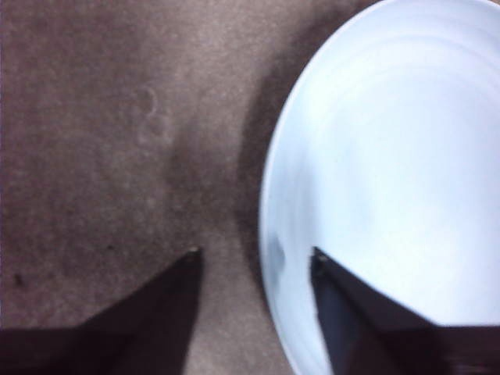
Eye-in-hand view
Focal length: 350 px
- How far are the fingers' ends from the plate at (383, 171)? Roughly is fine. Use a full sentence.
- The distance from the fingertips to the plate is 8 cm.
